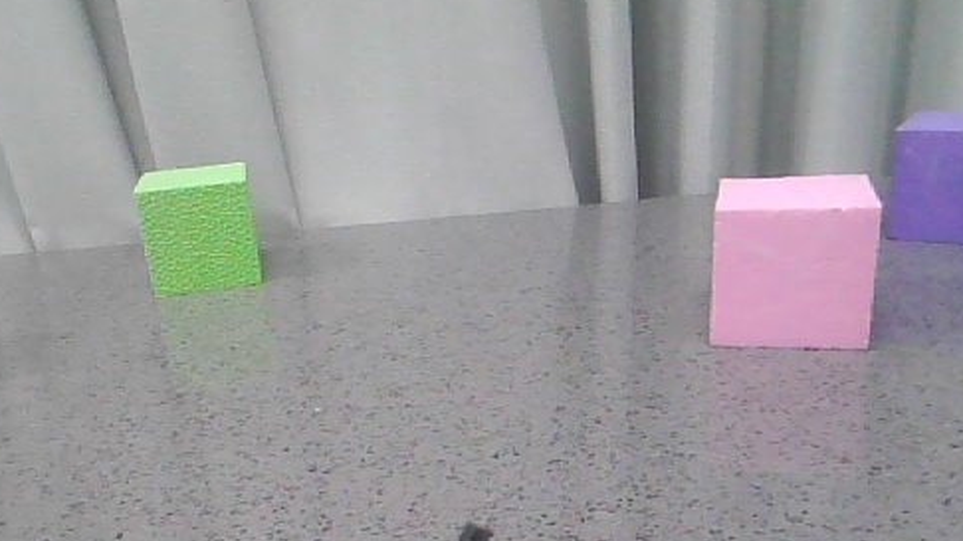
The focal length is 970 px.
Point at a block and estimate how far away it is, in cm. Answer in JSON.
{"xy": [795, 236], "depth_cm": 39.1}
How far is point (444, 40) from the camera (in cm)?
64.5
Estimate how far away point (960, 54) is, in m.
0.678
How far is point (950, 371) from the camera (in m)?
0.376
